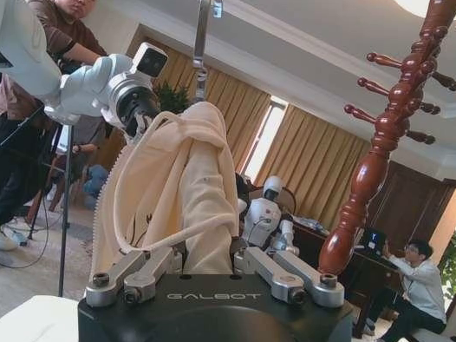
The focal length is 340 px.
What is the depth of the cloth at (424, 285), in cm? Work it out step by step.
Physical size ≈ 35.9 cm
Endpoints: (406, 294), (440, 278)
Apparent size = √((440 - 406)² + (294 - 278)²) = 38 px
Depth = focal length × physical size / apparent size = 340 × 35.9 / 38 = 321.2 cm
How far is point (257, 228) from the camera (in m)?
2.829
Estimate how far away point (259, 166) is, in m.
5.498
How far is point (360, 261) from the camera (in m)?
3.378
